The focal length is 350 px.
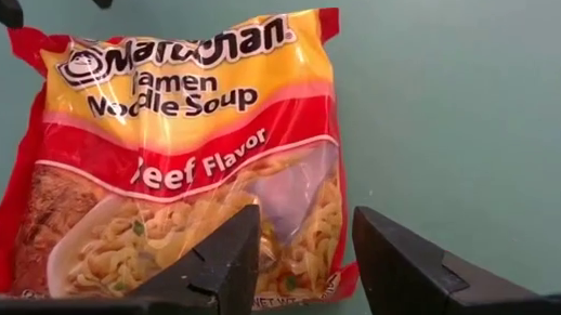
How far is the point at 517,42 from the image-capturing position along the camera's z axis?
6.37 inches

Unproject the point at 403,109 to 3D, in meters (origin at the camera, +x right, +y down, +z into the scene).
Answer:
(0.055, -0.021, 0.158)

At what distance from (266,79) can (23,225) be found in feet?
0.328

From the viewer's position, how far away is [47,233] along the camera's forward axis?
11.9 centimetres

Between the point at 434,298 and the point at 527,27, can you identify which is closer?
the point at 434,298

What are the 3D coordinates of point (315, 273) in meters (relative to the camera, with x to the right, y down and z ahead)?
(0.011, 0.036, 0.107)

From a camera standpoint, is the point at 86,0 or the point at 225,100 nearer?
the point at 225,100

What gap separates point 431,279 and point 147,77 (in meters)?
0.112

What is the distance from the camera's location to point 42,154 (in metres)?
0.125

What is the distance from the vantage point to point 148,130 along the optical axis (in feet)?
0.401

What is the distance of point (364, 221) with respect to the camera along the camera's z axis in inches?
3.93

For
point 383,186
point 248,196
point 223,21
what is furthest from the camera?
point 223,21

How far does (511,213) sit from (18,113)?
0.258 metres

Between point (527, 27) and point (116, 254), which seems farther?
point (527, 27)

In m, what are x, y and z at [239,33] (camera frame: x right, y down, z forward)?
(-0.015, -0.045, 0.129)

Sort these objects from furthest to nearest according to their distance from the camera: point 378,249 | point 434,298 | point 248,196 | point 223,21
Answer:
1. point 223,21
2. point 248,196
3. point 378,249
4. point 434,298

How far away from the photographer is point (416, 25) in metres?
0.179

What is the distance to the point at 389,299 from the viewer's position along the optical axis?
8.3 cm

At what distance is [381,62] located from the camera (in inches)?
6.81

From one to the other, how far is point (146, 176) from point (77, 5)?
19.4 centimetres

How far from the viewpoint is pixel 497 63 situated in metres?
0.159

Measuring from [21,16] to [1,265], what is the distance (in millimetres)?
88

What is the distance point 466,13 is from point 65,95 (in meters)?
0.185
